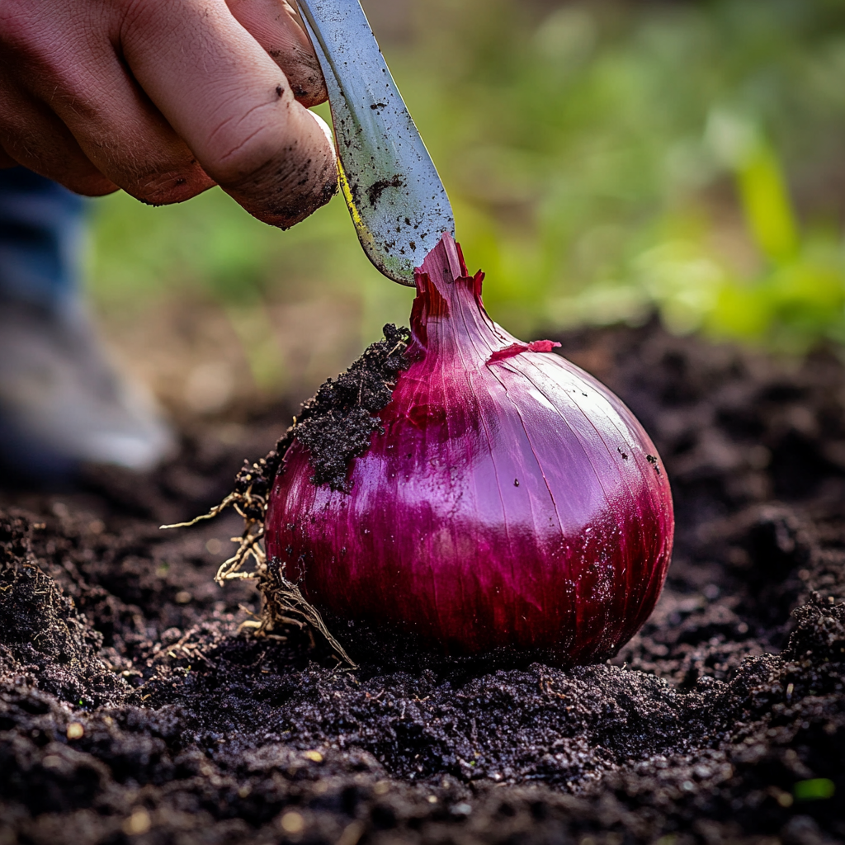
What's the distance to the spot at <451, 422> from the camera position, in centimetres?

26.7 cm, roughly.

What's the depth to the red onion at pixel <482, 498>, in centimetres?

Around 26.0 cm.

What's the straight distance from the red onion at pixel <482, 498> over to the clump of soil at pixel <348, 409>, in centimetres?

~3.7 cm

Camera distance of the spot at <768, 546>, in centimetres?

About 34.9 cm.

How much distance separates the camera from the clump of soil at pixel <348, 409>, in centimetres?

Maybe 27.9 cm.

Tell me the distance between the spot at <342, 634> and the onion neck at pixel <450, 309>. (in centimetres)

approx 7.2 cm

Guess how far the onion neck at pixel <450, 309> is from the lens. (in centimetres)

Looks like 28.4 cm.

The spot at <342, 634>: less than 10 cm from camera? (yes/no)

No.

